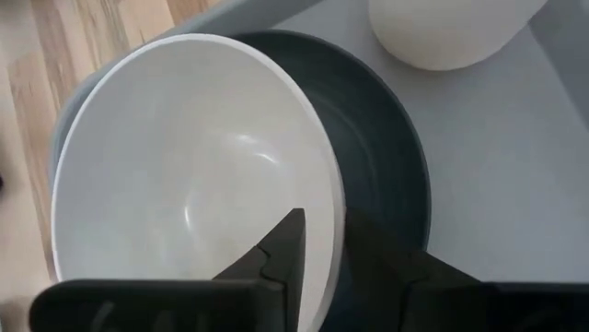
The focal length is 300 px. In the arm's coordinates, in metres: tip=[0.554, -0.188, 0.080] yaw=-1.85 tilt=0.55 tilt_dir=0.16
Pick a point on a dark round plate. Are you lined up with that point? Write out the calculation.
Dark round plate: pixel (386, 166)
Spot straight below the gripper: (345, 214)
Offset right in the picture ≈ 0.025 m
Offset up in the picture ≈ 0.026 m
Picture right, in the arm's axes = (cos(yaw), sin(yaw)) = (cos(-1.85), sin(-1.85)) = (-0.276, -0.961)
Picture up, in the arm's axes = (-sin(yaw), cos(yaw)) = (0.961, -0.276)
Move = offset right * picture right + offset up * picture up = 0.025 * (-0.276, -0.961) + 0.026 * (0.961, -0.276) = (0.018, -0.031) m
Goal = tip + move = (0.554, -0.188) + (0.018, -0.031) = (0.572, -0.219) m
Length of the move = sqrt(0.018^2 + (-0.031)^2) = 0.036 m
Lined up (within 0.02 m)? 0.036 >= 0.02, so no
